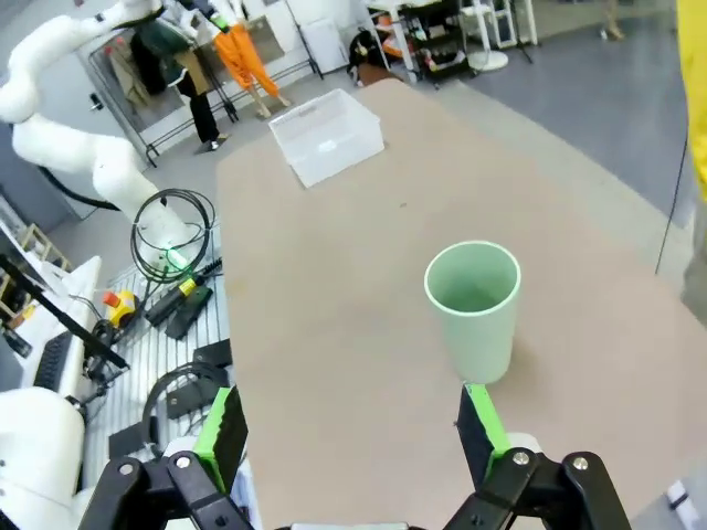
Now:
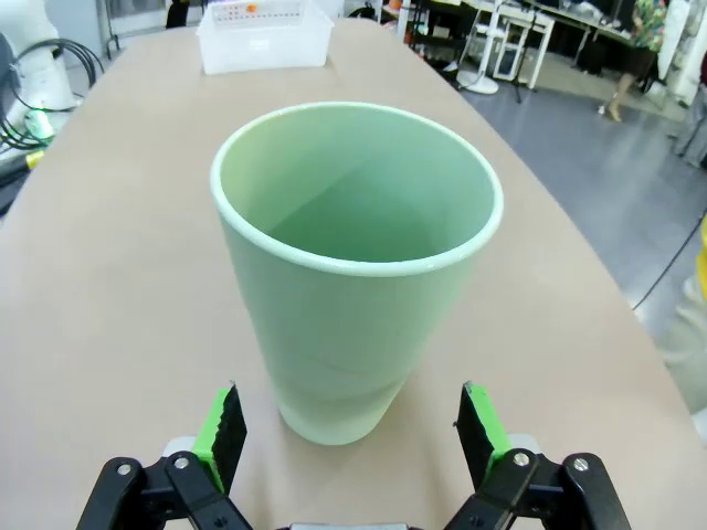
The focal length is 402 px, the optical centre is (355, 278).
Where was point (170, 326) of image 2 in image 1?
[388, 355]
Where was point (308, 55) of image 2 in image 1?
[370, 145]
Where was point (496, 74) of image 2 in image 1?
[500, 44]
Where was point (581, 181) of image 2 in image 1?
[612, 114]
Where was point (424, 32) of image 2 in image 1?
[423, 37]
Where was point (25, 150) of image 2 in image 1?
[174, 282]
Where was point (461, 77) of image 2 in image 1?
[473, 62]
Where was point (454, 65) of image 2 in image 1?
[461, 54]
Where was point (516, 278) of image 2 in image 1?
[557, 261]
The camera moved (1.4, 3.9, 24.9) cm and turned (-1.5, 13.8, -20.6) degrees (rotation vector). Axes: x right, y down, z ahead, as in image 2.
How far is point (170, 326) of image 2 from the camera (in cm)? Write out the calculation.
Match in image 1: (388, 355)
Lens distortion: too large to triangulate
Estimated depth ≈ 25.5 cm
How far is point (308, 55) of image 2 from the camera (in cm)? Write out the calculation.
Match in image 1: (370, 145)
Lens distortion: too large to triangulate
Estimated depth ≈ 55.8 cm
